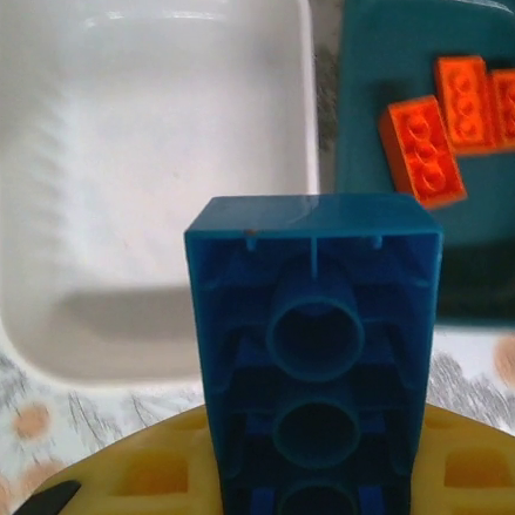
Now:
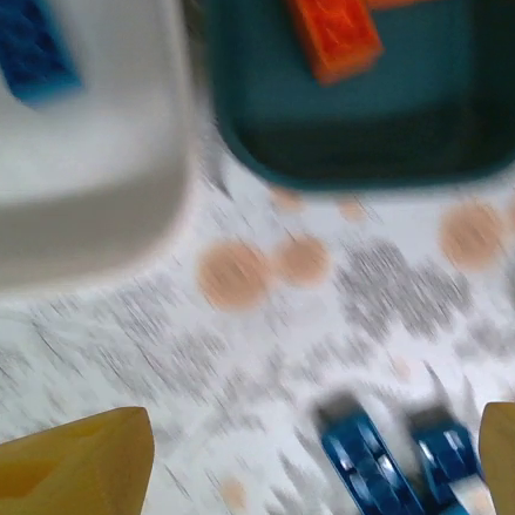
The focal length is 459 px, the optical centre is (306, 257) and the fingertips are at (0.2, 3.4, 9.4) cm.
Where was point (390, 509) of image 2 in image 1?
out of view
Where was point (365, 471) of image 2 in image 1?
out of view
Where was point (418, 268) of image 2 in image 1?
[473, 381]
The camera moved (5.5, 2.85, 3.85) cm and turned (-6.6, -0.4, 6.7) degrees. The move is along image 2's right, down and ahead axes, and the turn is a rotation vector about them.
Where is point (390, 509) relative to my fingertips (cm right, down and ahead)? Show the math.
Match in image 1: out of view, so can't triangulate
Depth by eye ≈ 26.1 cm
Right of the camera ≈ 4.8 cm
Down from the camera ≈ 14.5 cm
Offset = (right, down, depth) − fingertips = (4.8, 14.5, 26.1) − (0.2, 3.4, 9.4) = (4.6, 11.1, 16.7) cm
Would closing now pinch that exact spot? no
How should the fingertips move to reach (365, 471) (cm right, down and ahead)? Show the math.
Match in image 1: out of view, so can't triangulate
Depth by eye ≈ 25.9 cm
Right of the camera = (x − centre x) × depth / focal length = (365 − 306) × 25.9 / 459 = 3.3 cm
Down from the camera = (y − centre y) × depth / focal length = (471 − 257) × 25.9 / 459 = 12.1 cm
Offset = (right, down, depth) − fingertips = (3.3, 12.1, 25.9) − (0.2, 3.4, 9.4) = (3.1, 8.7, 16.5) cm
Would closing now pinch that exact spot? no
